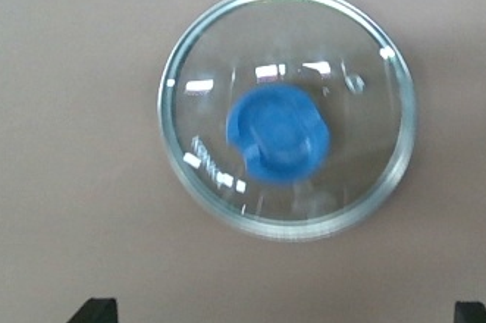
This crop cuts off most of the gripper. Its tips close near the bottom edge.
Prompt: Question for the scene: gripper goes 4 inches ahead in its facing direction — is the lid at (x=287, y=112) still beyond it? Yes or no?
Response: yes

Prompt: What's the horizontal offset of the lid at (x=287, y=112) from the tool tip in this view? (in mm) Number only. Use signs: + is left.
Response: +12

